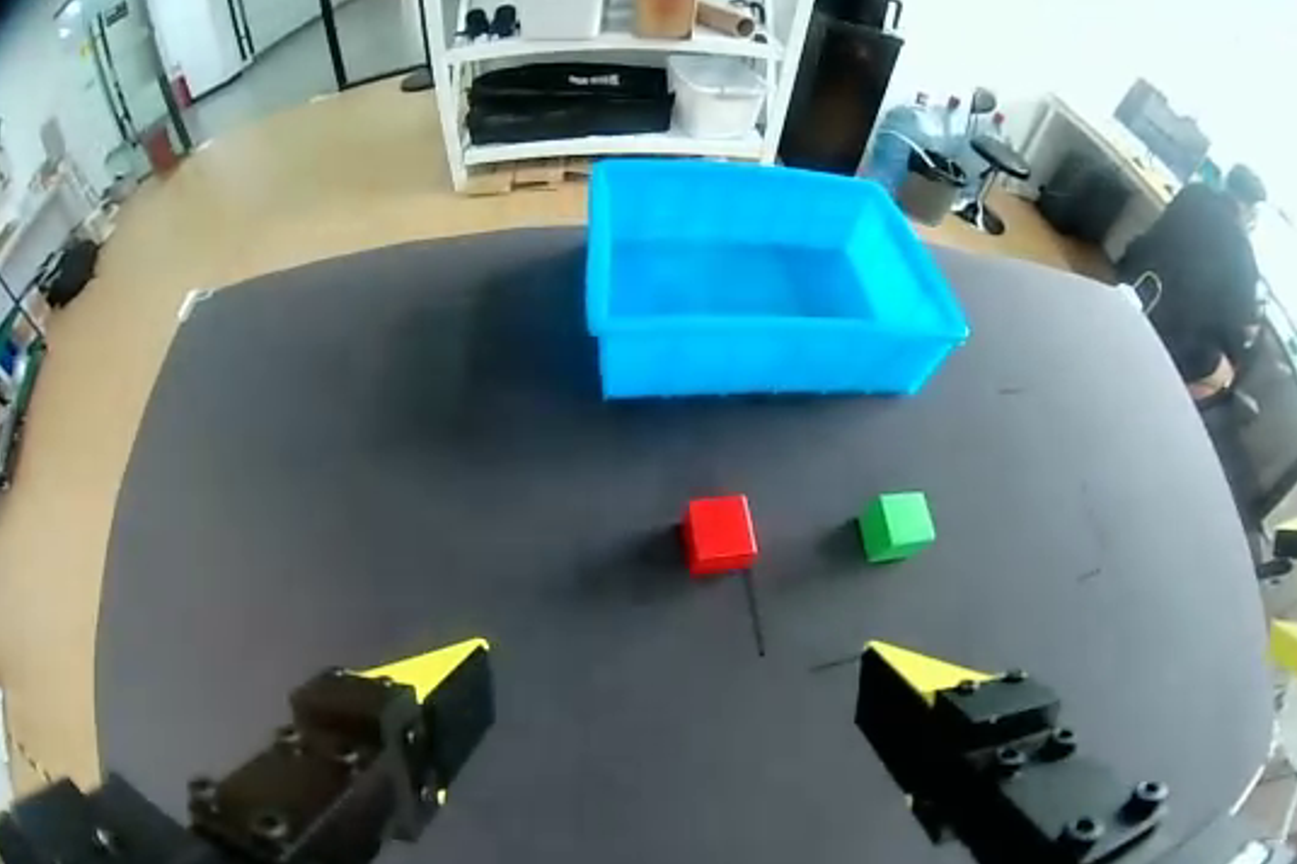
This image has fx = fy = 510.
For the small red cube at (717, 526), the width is 1.3 inches.
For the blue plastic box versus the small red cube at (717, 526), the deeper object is the blue plastic box.
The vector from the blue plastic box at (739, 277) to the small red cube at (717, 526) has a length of 8.2 inches.
